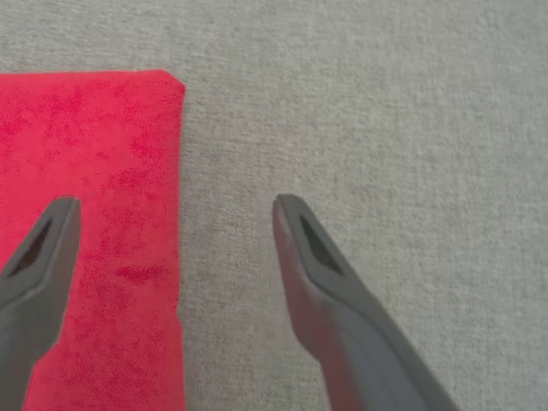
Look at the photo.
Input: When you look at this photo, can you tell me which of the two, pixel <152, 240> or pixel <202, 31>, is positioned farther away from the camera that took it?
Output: Looks like pixel <202, 31>.
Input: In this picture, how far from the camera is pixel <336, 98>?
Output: Close to 204 millimetres.
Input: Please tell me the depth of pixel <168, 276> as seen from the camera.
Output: Pixel <168, 276> sits about 163 millimetres away.
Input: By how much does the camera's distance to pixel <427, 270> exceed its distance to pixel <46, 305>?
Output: Roughly 113 millimetres farther from the camera.
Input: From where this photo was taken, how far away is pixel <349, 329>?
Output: 80 millimetres from the camera.
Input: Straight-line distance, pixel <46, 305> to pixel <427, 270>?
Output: Estimated: 147 millimetres.
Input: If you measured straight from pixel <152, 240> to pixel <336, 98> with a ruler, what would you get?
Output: Roughly 97 millimetres in a straight line.
